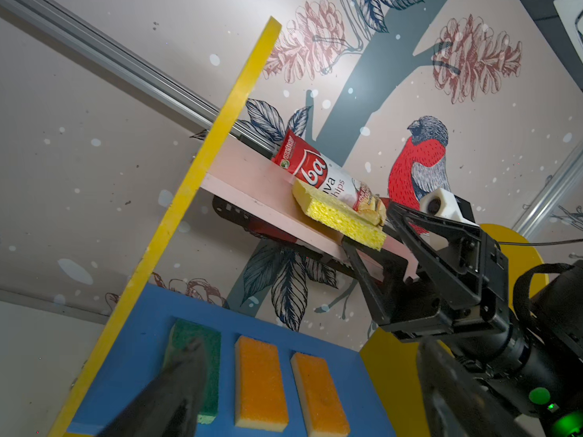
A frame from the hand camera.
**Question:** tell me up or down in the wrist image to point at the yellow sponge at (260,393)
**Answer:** Down.

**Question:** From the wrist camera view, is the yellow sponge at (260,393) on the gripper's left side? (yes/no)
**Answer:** Yes.

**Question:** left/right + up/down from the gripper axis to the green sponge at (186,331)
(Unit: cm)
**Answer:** Left by 17.3 centimetres and down by 24.6 centimetres.

